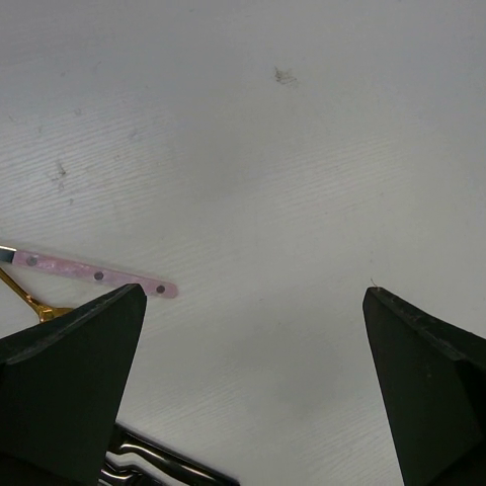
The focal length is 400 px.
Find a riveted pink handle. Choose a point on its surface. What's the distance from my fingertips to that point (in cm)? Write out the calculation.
Where the fingertips would meet: at (254, 294), depth ≈ 14.9 cm
Riveted pink handle: at (54, 265), depth ≈ 28.9 cm
Forward = object depth - fingertip depth = 28.9 - 14.9 = 14.0 cm
Right of the fingertips ≈ -15.3 cm
Down from the fingertips ≈ -0.5 cm
Total distance = √(forward² + right² + down²) = √(14.0² + (-15.3)² + (-0.5)²) = 20.7 cm
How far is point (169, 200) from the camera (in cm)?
31.1
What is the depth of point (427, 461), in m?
0.094
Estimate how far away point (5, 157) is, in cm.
28.2
